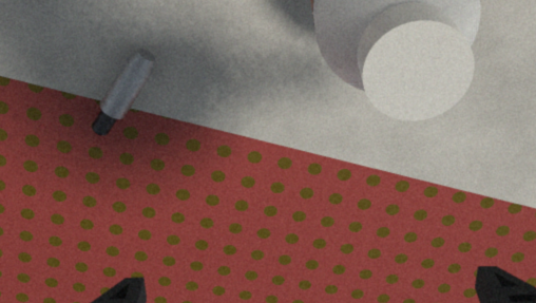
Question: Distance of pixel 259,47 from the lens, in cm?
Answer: Approximately 31.0 centimetres.

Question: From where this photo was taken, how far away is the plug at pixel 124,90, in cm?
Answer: That's 30.7 centimetres.

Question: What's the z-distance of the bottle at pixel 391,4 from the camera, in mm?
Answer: Approximately 194 millimetres.

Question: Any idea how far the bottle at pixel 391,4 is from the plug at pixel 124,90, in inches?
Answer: Roughly 5.9 inches in a straight line.

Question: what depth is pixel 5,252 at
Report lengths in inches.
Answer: Its depth is about 14.8 inches.

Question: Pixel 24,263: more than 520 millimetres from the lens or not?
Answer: no

